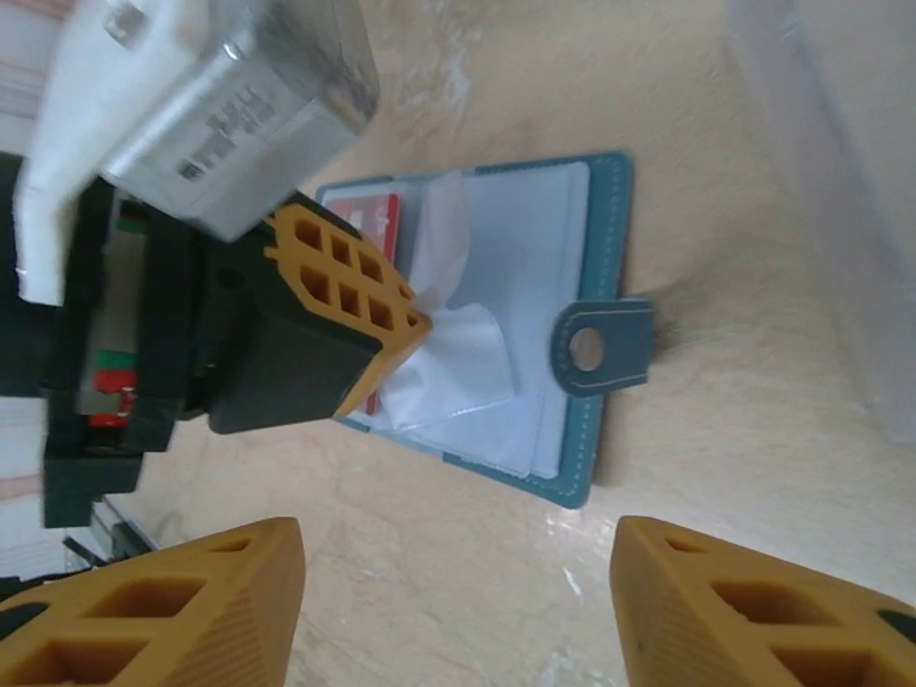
Relative to the hand, does the card holder located at (558, 475) fall on the left or right? Pretty sure it's right.
Relative to the hand, does the red credit card located at (374, 215) fall on the left or right? Pretty sure it's left.
To center the gripper's aim on the red credit card located at (374, 215), which vertical direction in the camera picture? Up, in the camera frame.
